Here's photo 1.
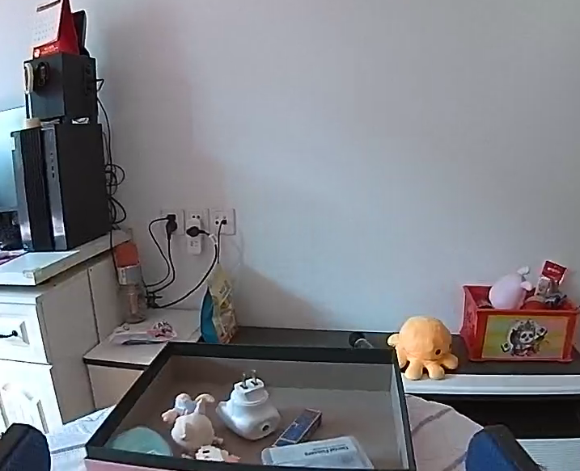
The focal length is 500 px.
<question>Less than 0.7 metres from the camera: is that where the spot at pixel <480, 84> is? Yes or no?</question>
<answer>No.</answer>
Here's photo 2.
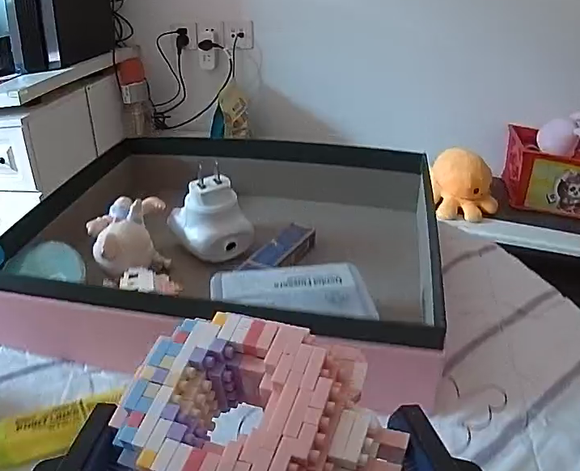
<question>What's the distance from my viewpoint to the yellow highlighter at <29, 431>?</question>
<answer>Its depth is about 0.21 metres.</answer>
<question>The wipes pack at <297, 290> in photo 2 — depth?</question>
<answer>Maybe 0.28 metres.</answer>
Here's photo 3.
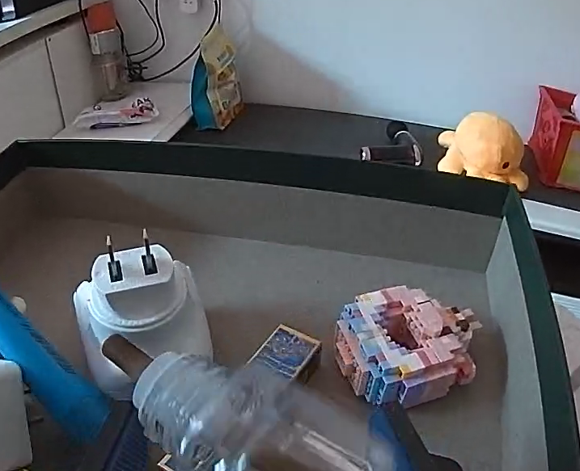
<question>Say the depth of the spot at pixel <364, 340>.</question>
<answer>Depth: 0.19 metres.</answer>
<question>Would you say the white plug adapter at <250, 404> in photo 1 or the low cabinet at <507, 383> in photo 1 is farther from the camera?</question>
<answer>The low cabinet.</answer>
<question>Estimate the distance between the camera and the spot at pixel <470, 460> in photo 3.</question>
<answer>Approximately 0.17 metres.</answer>
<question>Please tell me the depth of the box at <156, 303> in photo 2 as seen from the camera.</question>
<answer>That's 0.24 metres.</answer>
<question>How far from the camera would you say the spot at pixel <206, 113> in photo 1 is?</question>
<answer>1.54 metres or so.</answer>
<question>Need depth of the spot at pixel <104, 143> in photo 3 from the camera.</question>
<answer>Roughly 0.26 metres from the viewpoint.</answer>
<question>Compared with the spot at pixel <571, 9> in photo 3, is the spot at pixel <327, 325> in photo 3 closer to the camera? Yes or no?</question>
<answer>Yes.</answer>
